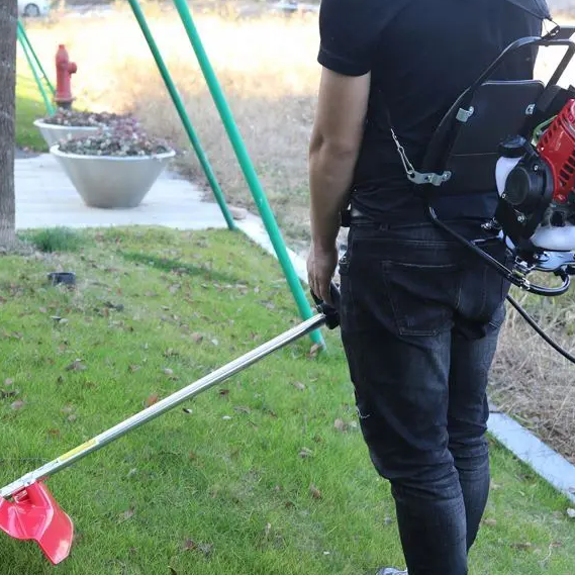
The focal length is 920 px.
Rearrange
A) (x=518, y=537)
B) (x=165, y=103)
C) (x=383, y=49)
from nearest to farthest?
(x=383, y=49) → (x=518, y=537) → (x=165, y=103)

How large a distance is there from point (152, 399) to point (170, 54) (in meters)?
13.0

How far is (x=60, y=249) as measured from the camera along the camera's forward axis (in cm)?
648

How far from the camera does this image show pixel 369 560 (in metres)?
3.19

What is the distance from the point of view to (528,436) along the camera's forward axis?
4.75 metres

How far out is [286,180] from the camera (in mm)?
10394

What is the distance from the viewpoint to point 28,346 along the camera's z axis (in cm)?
456

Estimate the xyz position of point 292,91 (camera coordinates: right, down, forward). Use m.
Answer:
(0.08, -3.12, 14.74)

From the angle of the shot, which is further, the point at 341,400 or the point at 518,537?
the point at 341,400

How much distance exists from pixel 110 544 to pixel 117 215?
5.88 m

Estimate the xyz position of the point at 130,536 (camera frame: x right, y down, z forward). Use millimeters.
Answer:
(-523, 830, 3032)

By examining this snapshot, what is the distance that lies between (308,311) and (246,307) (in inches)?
32.6

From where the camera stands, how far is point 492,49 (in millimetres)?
2183

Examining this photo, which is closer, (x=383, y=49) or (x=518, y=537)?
(x=383, y=49)

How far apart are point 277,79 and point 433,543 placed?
13.4 m

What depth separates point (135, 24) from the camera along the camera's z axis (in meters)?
19.5

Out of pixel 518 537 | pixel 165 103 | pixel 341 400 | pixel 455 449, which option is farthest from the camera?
pixel 165 103

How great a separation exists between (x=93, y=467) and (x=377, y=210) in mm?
1736

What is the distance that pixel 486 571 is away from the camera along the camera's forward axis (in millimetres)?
3301

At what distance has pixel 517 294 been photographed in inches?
249

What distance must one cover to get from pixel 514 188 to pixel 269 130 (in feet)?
34.0

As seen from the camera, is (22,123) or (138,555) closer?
(138,555)

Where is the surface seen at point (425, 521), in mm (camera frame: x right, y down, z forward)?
(362, 614, 2406)
